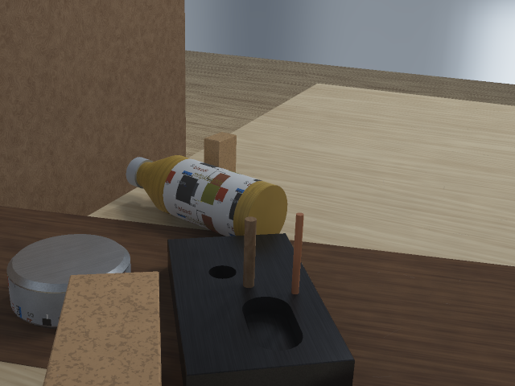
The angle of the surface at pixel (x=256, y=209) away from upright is 0 deg.
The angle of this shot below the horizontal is 21 deg.
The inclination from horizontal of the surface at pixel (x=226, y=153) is 90 deg.
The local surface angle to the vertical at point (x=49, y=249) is 90 deg.
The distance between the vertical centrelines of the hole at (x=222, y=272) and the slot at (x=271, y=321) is 3 inches.
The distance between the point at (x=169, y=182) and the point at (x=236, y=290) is 7 inches.
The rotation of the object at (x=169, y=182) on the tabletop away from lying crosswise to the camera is 39 deg.
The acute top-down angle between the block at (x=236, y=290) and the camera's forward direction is 12 deg.
